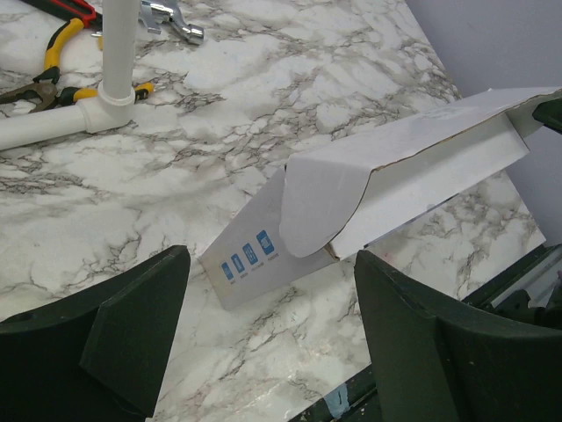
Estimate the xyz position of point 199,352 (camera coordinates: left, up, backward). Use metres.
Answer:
(0.080, -0.132, -0.327)

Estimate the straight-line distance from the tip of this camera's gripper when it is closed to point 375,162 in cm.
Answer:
6.9

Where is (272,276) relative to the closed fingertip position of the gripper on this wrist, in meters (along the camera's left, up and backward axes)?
(0.002, -0.026, -0.105)

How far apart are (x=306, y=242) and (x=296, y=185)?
0.03 m

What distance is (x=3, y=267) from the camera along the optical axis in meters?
0.28

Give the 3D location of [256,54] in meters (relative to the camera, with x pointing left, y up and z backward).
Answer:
(0.039, 0.240, -0.511)

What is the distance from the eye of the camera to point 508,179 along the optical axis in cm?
69.6

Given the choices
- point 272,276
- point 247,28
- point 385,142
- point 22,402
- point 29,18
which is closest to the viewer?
point 22,402

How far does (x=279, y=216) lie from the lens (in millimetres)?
218

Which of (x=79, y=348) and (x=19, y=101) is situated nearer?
(x=79, y=348)

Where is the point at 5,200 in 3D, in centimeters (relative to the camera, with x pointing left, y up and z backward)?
(24.8, 1.3, -30.4)

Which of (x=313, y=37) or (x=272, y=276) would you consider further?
(x=313, y=37)

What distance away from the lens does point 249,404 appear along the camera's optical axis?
1.084 feet

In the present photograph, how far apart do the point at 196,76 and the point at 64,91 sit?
0.16 meters

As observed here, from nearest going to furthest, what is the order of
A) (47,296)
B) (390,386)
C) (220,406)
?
(390,386)
(47,296)
(220,406)

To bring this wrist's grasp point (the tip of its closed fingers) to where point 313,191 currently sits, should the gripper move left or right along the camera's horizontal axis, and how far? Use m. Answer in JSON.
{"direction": "right", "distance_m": 0.022}

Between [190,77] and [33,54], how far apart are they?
166 mm

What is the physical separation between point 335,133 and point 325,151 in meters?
0.34

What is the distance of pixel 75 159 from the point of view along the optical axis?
343 mm

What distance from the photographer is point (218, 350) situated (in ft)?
1.10

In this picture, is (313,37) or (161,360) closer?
(161,360)

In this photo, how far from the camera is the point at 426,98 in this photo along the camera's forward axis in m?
0.67

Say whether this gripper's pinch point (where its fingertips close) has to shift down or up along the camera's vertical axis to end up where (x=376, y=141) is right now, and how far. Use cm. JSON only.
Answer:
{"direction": "up", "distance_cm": 6.4}

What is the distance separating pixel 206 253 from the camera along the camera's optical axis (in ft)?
1.12

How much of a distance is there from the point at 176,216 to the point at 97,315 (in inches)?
11.71

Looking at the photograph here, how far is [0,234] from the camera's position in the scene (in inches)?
11.54

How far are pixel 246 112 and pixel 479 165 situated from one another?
0.971 ft
